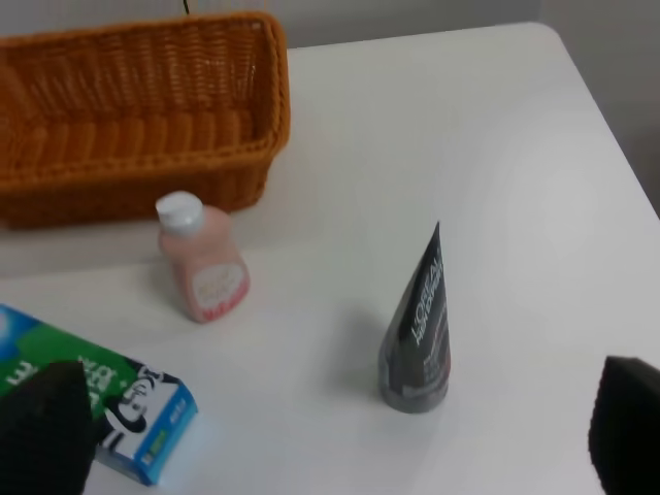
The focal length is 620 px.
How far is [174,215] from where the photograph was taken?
0.394m

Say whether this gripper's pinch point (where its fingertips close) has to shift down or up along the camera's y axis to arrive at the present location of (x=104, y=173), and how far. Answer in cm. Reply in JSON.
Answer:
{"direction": "up", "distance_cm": 8.7}

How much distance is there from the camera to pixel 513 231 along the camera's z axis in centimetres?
50.7

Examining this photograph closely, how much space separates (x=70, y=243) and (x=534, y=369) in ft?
1.270

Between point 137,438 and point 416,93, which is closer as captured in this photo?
point 137,438

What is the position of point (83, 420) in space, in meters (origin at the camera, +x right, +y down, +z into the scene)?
(-0.045, 0.031, 0.116)

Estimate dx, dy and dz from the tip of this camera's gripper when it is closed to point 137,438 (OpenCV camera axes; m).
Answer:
(-0.120, 0.083, 0.260)

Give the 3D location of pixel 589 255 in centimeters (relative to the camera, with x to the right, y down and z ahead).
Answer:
(20.3, 0.3, 48.7)

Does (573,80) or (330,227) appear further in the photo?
(573,80)

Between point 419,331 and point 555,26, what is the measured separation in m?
0.536

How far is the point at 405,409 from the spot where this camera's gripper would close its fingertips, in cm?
30.7

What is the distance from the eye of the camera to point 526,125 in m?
0.584

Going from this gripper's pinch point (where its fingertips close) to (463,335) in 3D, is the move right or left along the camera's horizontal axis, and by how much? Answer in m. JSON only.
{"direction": "right", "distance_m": 0.094}

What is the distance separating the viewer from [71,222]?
539mm

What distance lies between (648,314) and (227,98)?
0.407m

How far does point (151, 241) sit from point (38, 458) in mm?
445

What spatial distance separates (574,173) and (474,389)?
228 millimetres

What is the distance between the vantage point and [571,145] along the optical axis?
562 mm

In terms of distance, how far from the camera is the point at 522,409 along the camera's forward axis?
0.414m

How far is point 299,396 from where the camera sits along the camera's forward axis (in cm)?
43.2

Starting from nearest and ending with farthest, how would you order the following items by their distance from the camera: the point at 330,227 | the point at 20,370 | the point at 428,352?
1. the point at 428,352
2. the point at 20,370
3. the point at 330,227

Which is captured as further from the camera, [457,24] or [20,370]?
[457,24]

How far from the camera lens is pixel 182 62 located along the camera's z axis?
581mm

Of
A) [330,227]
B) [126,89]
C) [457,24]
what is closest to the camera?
[330,227]

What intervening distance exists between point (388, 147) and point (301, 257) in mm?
146

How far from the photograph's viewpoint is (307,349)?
0.454 m

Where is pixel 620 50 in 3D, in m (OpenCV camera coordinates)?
(0.357, -0.246, 0.766)
